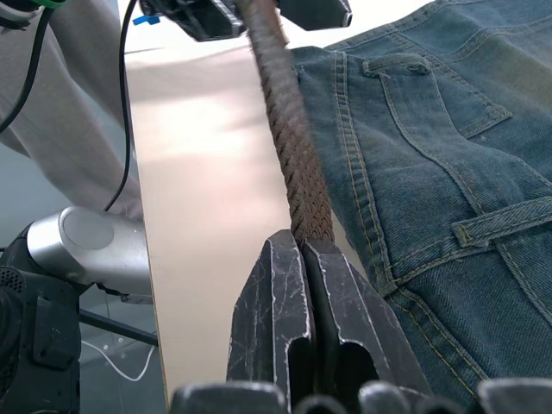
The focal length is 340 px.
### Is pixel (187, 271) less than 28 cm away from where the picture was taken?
Yes

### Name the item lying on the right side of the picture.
It is a blue denim garment, apparently a pair of jeans.

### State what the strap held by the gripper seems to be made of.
Braided brown leather or a similar material.

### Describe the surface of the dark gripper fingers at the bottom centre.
They are covered in light scratches and scuff marks, with worn edges.

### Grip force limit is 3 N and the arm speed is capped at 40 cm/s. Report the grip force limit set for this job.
The grip force limit is 3 N.

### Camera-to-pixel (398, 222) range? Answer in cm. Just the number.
18.1

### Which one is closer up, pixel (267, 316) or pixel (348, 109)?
pixel (267, 316)

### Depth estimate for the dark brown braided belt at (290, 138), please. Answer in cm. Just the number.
9.8

